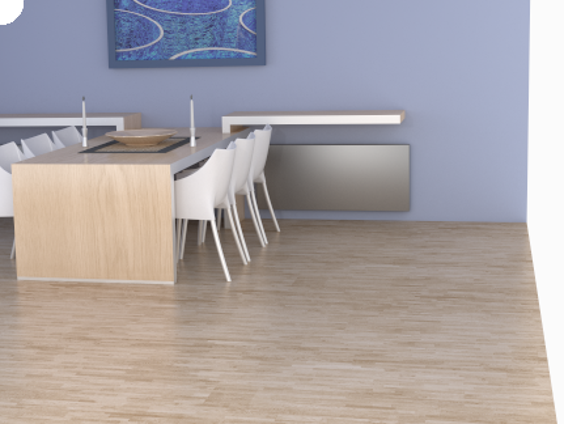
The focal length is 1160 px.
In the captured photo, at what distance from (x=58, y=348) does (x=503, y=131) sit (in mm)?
4339

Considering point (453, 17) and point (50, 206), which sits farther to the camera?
point (453, 17)

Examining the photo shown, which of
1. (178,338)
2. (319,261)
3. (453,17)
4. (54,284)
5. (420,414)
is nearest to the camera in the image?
(420,414)

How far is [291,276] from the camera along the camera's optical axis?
7.04m

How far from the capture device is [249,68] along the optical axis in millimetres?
8945

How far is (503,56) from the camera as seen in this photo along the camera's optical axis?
28.2ft

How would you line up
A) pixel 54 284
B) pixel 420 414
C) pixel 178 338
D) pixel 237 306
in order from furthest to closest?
pixel 54 284 > pixel 237 306 > pixel 178 338 > pixel 420 414

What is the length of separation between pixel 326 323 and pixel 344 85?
3.27 metres

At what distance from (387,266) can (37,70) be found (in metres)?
3.59

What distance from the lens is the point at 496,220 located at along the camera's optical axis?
8.81 meters

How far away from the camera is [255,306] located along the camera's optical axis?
6.31 meters

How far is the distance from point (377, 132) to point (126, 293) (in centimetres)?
294

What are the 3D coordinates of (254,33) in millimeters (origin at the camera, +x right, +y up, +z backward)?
(-210, 1358, -8824)

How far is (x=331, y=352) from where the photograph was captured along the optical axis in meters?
5.44

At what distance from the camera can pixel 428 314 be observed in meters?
6.11

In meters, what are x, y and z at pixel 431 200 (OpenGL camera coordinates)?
(1.11, 0.08, -8.87)

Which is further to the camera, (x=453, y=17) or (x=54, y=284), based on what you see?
(x=453, y=17)

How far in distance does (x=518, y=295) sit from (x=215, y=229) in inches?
69.7

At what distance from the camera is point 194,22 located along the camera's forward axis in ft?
29.2

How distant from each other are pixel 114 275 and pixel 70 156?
88 centimetres

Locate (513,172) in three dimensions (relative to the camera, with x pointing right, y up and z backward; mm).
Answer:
(1694, 295, -8730)

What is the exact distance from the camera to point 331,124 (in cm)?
891

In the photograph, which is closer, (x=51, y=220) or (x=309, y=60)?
(x=51, y=220)
